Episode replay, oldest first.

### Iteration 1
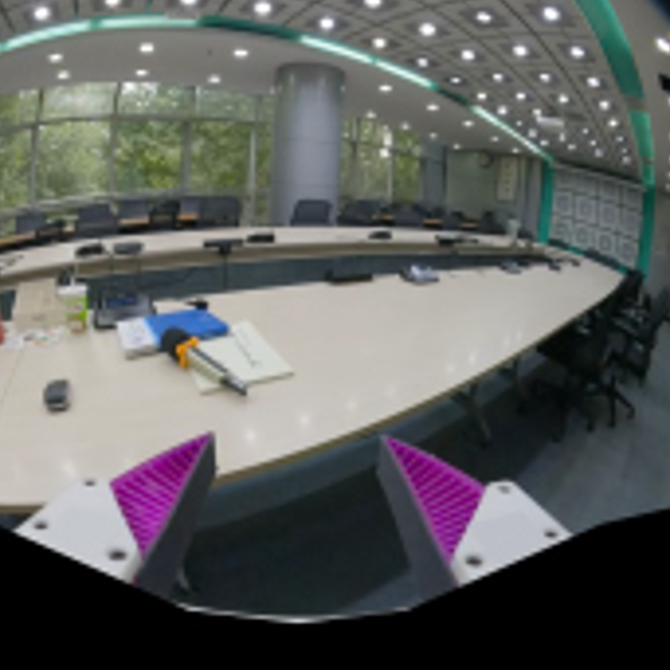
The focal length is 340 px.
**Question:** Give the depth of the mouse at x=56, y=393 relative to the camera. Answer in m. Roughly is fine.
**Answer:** 0.5 metres

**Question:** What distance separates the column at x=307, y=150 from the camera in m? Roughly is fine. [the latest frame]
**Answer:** 4.1 metres


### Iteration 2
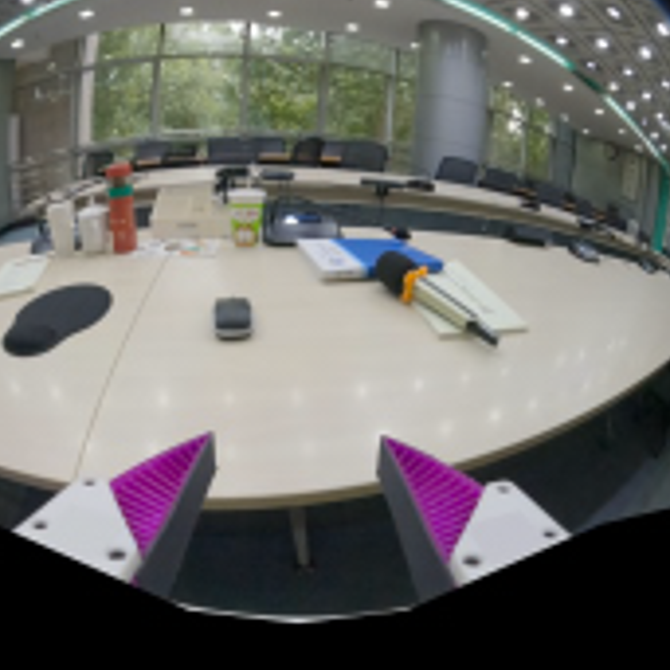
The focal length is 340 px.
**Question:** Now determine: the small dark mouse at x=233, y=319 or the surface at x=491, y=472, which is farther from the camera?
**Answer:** The surface at x=491, y=472

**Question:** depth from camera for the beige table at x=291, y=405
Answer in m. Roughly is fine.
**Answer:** 0.4 metres

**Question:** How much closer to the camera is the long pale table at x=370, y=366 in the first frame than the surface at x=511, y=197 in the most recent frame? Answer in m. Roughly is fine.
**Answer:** 1.9 metres

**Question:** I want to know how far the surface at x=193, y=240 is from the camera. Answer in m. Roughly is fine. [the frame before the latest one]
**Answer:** 2.2 metres

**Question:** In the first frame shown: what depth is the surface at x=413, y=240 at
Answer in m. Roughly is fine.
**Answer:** 3.0 metres

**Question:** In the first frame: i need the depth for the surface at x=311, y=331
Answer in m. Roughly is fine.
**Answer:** 1.0 metres

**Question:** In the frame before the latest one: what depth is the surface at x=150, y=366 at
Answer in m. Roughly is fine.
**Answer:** 0.7 metres

